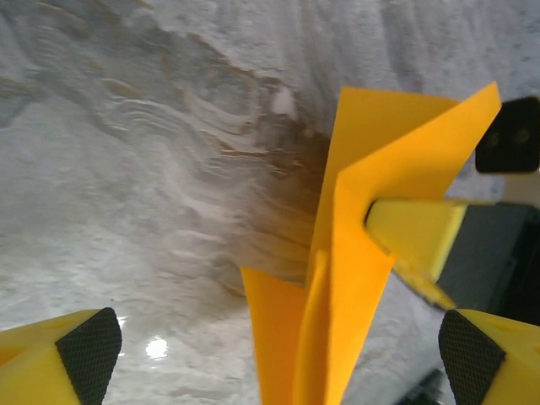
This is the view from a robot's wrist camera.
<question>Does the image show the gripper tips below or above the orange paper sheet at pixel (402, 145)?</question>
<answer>below</answer>
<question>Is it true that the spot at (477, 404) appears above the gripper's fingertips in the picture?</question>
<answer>no</answer>
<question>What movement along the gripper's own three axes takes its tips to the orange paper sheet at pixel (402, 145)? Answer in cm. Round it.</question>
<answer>right 6 / up 3 / forward 8</answer>
